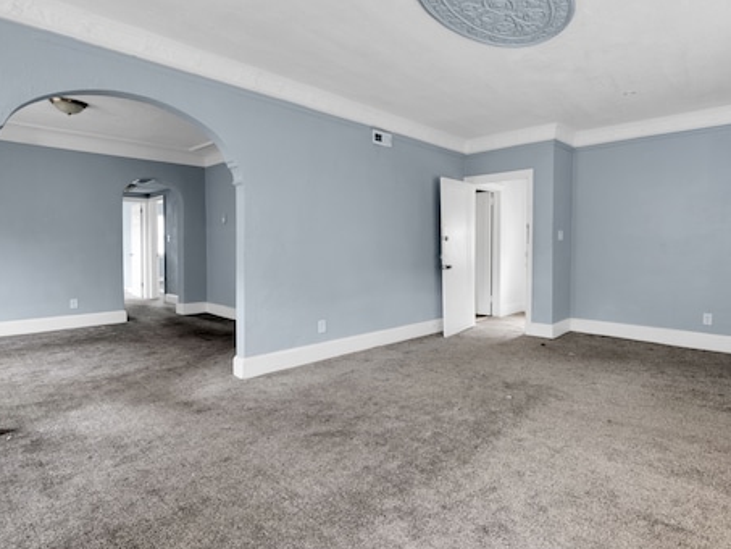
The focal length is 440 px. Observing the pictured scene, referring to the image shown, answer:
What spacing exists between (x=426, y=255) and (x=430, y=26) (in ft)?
10.1

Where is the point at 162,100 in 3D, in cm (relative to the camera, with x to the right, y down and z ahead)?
(-147, -128, 336)

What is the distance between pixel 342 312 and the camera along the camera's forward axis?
15.2 feet

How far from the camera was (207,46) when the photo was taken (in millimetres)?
3370

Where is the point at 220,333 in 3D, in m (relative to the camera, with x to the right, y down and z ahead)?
(-1.87, 0.77, 6.00)

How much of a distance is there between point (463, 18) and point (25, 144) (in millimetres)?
6124

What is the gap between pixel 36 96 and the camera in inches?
114

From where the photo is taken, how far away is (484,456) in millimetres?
2377

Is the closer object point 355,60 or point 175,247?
point 355,60

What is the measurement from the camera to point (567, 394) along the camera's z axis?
3283 millimetres

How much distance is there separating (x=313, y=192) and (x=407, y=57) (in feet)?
5.02

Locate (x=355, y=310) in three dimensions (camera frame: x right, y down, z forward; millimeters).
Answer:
(-77, 388, 4757)

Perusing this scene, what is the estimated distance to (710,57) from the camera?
10.3 ft

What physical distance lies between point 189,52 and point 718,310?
18.6ft

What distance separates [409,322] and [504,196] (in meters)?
3.11

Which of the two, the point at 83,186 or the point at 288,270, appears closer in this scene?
the point at 288,270

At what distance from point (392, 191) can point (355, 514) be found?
3766 mm

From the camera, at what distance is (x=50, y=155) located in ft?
20.9

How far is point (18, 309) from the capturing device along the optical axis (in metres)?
6.17

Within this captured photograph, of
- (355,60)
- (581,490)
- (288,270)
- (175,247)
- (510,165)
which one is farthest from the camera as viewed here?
(175,247)

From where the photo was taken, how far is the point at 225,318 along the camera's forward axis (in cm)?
728

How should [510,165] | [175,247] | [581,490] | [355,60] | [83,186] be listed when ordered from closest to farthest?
1. [581,490]
2. [355,60]
3. [510,165]
4. [83,186]
5. [175,247]

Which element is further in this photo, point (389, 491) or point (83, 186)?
point (83, 186)
